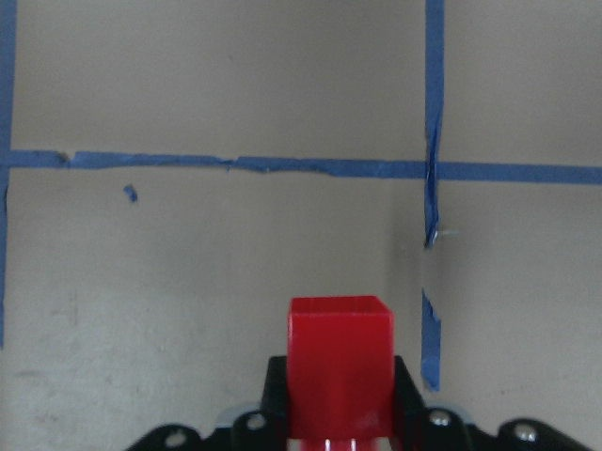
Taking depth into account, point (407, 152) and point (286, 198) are 0.077 metres apart.
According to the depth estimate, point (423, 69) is 0.258 metres from the camera.
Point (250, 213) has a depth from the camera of 0.261 metres.
